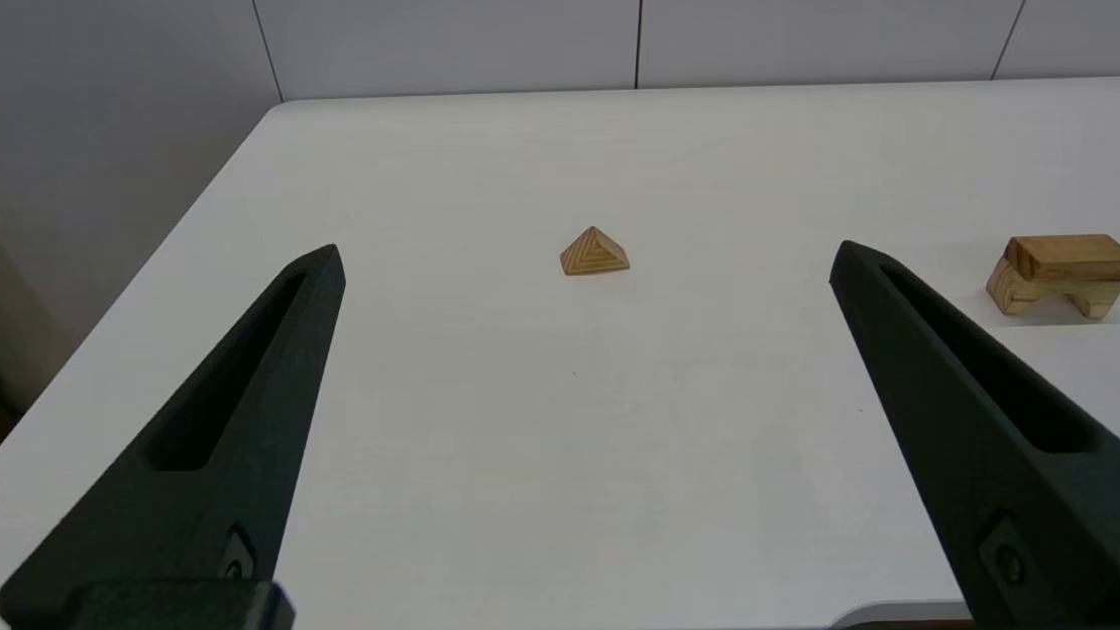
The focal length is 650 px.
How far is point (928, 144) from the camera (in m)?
0.602
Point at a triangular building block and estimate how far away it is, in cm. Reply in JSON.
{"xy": [593, 250], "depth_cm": 46.4}
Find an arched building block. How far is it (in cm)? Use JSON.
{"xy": [1055, 295], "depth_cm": 40.6}
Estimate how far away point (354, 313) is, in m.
0.438
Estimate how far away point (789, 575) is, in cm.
29.3
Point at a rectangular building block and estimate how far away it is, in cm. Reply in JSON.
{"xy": [1070, 258], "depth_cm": 39.1}
